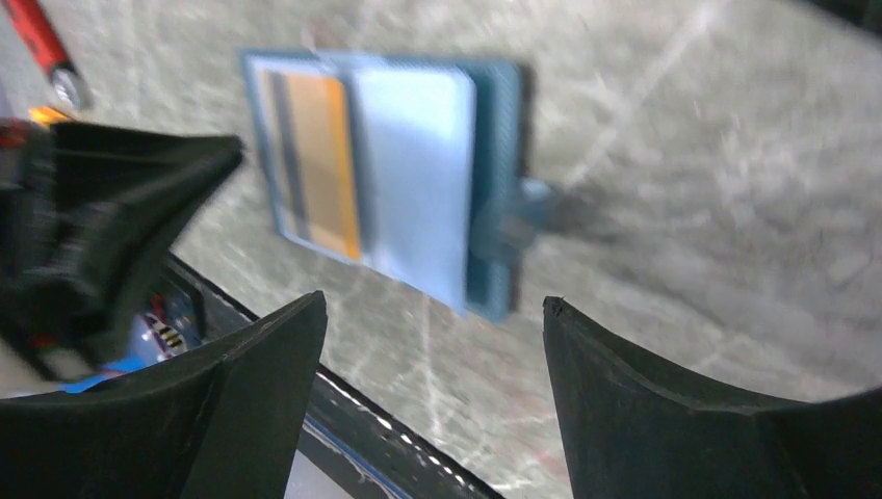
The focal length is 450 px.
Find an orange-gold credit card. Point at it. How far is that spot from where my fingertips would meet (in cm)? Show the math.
Where the fingertips would meet: at (431, 304), depth ≈ 14.9 cm
Orange-gold credit card: at (304, 104), depth ≈ 20.1 cm
Ahead = object depth − fingertip depth = 20.1 − 14.9 = 5.2 cm
Right of the fingertips ≈ -5.9 cm
Down from the fingertips ≈ -8.2 cm
Distance = √(ahead² + right² + down²) = √(5.2² + (-5.9)² + (-8.2)²) = 11.4 cm
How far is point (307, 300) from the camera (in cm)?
13.3
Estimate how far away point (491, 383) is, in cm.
22.1
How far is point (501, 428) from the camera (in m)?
0.230
